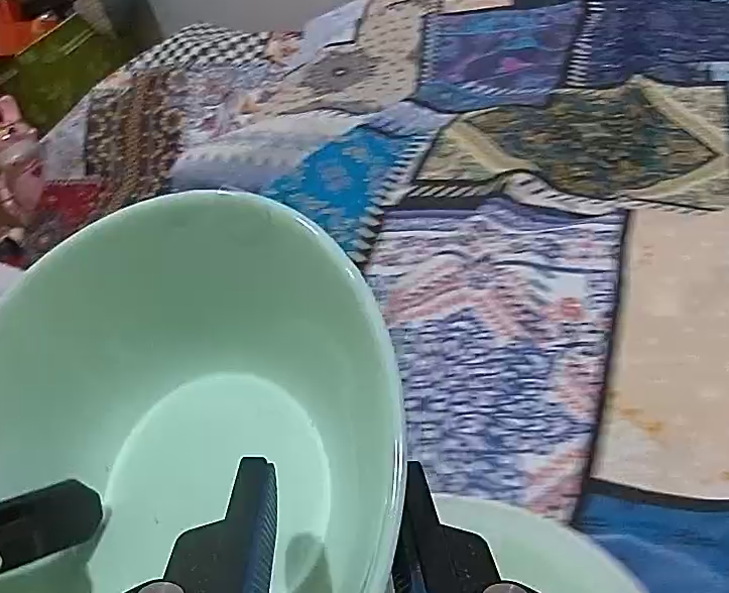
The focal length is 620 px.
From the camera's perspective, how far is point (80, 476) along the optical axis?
0.479 feet

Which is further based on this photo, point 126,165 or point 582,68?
point 126,165

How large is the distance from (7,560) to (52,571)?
2.6cm

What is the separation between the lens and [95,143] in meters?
0.882

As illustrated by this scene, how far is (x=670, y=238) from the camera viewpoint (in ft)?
1.000

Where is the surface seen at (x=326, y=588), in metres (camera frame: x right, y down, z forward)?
(-0.007, 0.058, 0.115)

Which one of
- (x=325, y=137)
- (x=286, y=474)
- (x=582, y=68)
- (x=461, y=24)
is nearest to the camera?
(x=286, y=474)

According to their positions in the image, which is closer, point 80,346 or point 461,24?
point 80,346

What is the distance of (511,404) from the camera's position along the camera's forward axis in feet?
0.852

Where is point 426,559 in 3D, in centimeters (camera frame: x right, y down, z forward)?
(0.9, 3.7, 8.2)

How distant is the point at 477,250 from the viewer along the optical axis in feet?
1.132

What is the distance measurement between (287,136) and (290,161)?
0.025 m

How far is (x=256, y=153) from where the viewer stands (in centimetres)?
59.4

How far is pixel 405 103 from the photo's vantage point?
0.515m

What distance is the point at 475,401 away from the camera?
266 millimetres

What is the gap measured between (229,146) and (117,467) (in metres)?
0.498

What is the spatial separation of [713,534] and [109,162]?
0.914m

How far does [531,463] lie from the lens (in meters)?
0.230

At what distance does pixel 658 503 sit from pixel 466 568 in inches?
6.36

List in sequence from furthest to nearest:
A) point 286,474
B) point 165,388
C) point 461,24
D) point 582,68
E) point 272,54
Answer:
point 272,54
point 461,24
point 582,68
point 165,388
point 286,474

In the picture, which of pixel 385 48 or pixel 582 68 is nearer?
pixel 582 68

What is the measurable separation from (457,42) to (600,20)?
0.536 feet

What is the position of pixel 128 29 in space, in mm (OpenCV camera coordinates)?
(-605, -709, 1449)
